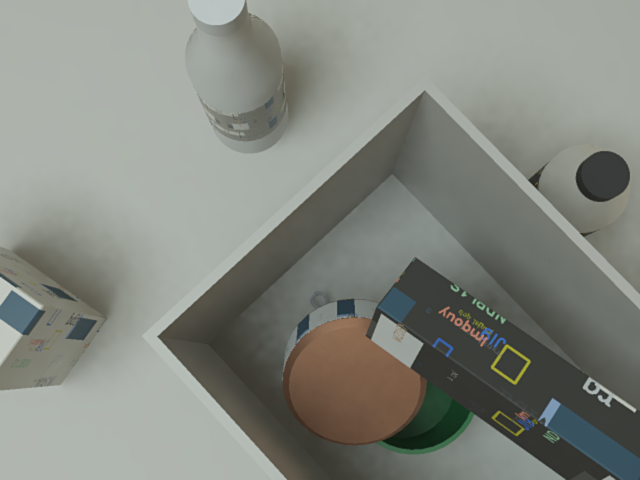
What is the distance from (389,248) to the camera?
68.9cm

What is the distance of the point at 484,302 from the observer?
2.244 ft

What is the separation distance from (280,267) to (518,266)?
0.161 m

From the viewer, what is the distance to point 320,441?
67.0 centimetres

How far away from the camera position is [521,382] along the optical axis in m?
0.466

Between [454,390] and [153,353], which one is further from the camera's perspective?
[153,353]

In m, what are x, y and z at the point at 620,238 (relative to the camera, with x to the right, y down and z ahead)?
(0.228, -0.001, 0.693)

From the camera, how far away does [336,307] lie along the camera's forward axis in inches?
21.28

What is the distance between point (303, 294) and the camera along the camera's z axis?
685 millimetres

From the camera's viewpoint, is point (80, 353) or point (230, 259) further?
point (80, 353)

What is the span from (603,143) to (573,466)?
31.1cm

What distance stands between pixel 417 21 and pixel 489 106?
0.088 meters

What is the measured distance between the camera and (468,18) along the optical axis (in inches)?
28.20

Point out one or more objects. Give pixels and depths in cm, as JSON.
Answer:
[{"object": "bottle", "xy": [237, 74], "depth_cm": 54.0}]

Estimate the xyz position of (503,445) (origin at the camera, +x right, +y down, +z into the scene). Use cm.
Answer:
(13.4, 15.1, 67.0)

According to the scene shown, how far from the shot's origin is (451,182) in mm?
577

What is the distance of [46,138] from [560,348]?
1.381 feet

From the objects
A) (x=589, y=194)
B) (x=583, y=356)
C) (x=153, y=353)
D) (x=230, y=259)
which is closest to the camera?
(x=230, y=259)
